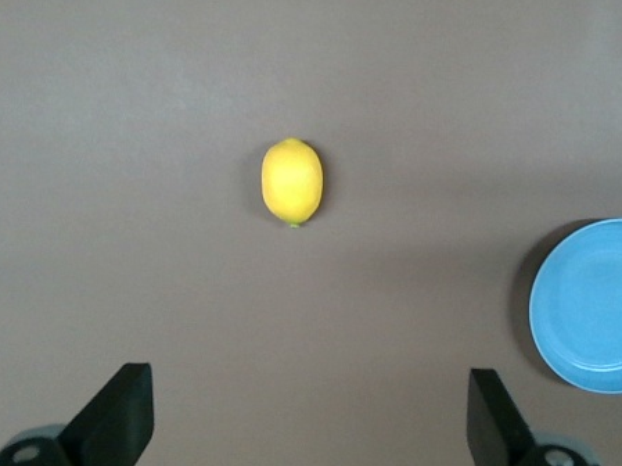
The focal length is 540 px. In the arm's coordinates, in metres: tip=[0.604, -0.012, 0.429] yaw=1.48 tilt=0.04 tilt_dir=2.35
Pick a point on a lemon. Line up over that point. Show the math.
Lemon: pixel (290, 168)
Spot straight below the gripper: (326, 226)
Offset right in the picture ~ -0.034 m
Offset up in the picture ~ 0.064 m
Picture right, in the arm's axes = (cos(yaw), sin(yaw)) = (cos(1.48), sin(1.48)) = (0.091, 0.996)
Picture up, in the arm's axes = (-sin(yaw), cos(yaw)) = (-0.996, 0.091)
Move = offset right * picture right + offset up * picture up = -0.034 * (0.091, 0.996) + 0.064 * (-0.996, 0.091) = (-0.067, -0.028) m
Target = tip + move = (0.604, -0.012) + (-0.067, -0.028) = (0.537, -0.040) m
Length of the move = sqrt((-0.067)**2 + (-0.028)**2) = 0.073 m
Lined up to begin with (within 0.02 m)? 0.073 >= 0.02, so no
